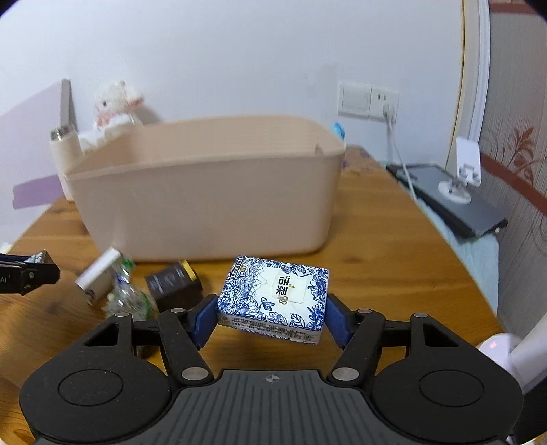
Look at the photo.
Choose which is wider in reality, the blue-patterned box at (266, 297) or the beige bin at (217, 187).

the beige bin

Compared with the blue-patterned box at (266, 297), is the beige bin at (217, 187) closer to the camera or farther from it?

farther

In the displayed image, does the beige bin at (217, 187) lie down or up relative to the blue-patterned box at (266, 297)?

up

